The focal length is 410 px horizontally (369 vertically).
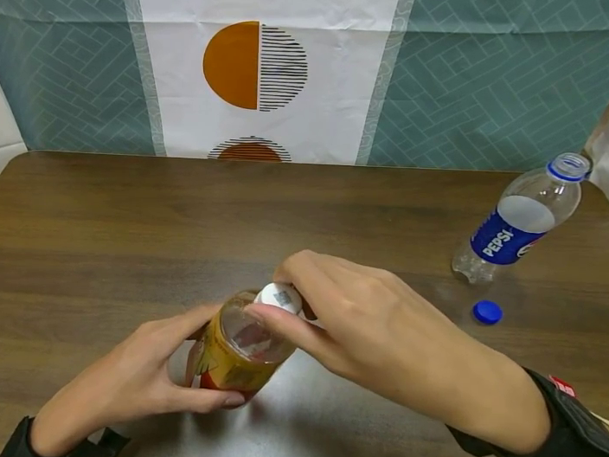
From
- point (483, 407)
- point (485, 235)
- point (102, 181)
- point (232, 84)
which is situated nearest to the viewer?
point (483, 407)

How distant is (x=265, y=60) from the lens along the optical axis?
22.25 inches

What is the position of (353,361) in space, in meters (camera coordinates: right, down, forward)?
(0.026, 0.082, 0.241)

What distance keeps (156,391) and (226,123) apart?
0.47 metres

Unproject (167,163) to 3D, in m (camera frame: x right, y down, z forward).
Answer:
(-0.241, -0.128, 0.689)

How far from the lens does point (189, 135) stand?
66.1 centimetres

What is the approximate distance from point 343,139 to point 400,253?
0.729 ft

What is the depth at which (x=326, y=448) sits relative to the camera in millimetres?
454

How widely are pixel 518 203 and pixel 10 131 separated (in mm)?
791

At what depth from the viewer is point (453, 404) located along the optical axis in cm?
23.9

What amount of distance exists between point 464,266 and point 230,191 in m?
0.36

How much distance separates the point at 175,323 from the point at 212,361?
0.05 m

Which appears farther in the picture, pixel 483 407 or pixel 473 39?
pixel 473 39

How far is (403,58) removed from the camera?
22.59 inches

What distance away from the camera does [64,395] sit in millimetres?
306

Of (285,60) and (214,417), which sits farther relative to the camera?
(285,60)

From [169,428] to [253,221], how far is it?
31.9cm

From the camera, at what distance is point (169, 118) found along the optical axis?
63.2 cm

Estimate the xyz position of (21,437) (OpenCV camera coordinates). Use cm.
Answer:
(-21.5, 17.7, 29.8)

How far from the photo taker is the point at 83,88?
1.884ft

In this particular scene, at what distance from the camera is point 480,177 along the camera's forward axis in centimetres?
72.7

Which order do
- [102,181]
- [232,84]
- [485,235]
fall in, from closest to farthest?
1. [485,235]
2. [232,84]
3. [102,181]

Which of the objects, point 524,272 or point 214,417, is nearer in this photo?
point 214,417
